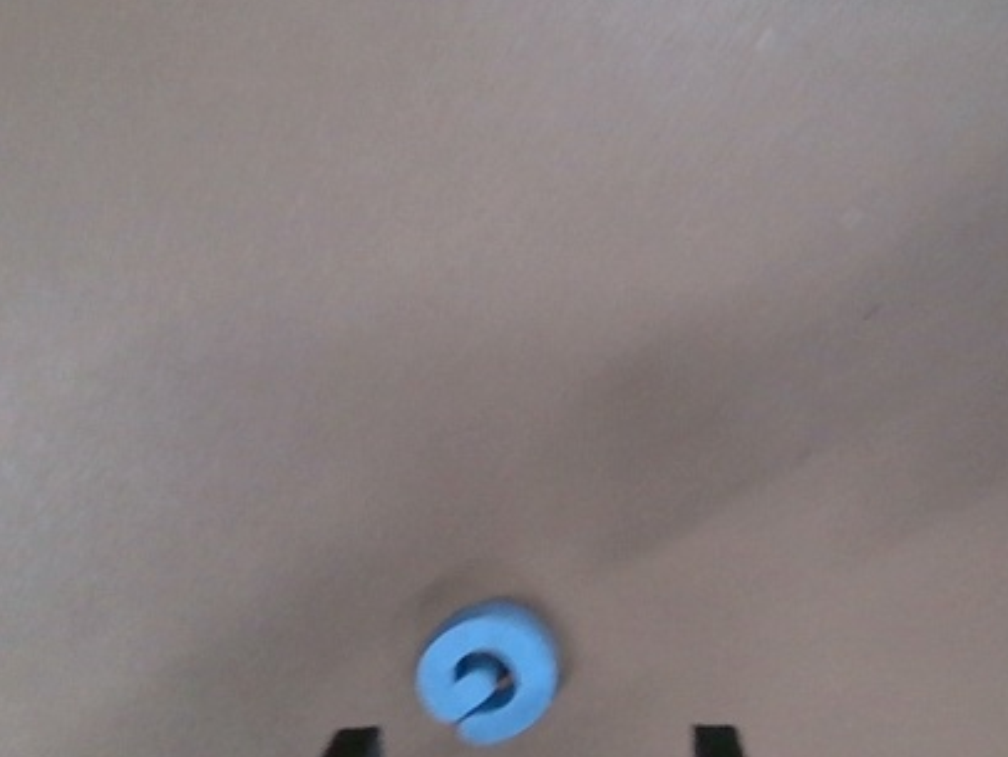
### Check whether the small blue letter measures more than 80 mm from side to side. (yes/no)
no

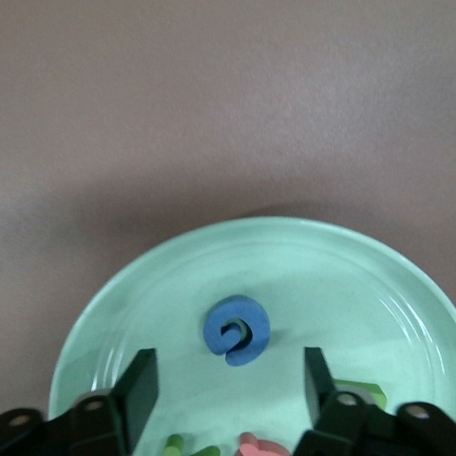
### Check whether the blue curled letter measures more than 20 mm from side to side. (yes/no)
yes

